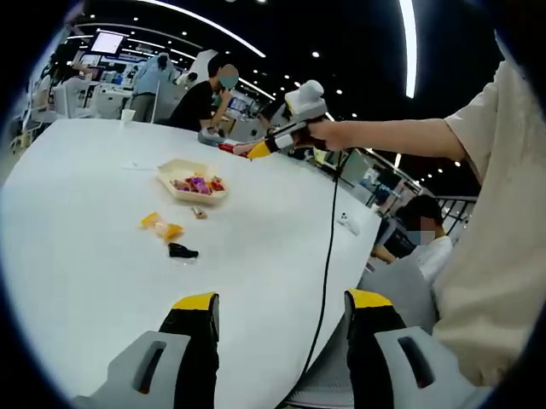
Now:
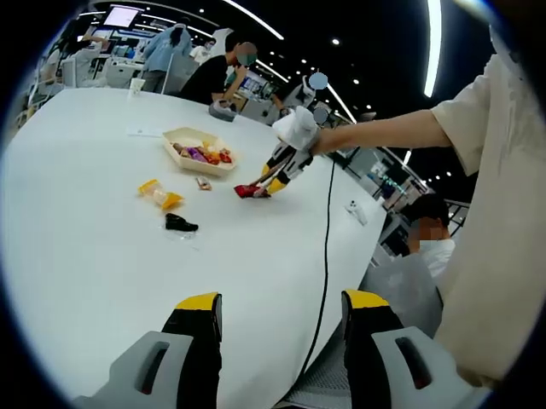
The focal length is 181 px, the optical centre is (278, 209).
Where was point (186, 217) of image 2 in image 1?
[187, 245]
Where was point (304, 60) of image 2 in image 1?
[287, 76]
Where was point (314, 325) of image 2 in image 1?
[313, 330]
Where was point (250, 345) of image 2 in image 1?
[252, 352]
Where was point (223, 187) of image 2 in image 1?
[218, 215]
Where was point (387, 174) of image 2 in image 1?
[379, 179]
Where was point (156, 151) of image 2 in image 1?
[151, 183]
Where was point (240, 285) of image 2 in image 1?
[239, 301]
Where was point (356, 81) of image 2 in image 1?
[339, 91]
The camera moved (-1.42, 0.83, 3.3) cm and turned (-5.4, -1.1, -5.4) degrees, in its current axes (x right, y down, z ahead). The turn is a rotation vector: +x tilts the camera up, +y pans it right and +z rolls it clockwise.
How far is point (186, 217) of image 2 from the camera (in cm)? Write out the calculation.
In image 1: (187, 245)
Lens distortion: too large to triangulate
Estimated depth ≈ 25.5 cm
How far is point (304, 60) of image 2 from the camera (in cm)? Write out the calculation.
In image 1: (287, 76)
Lens distortion: too large to triangulate
Estimated depth ≈ 370.7 cm
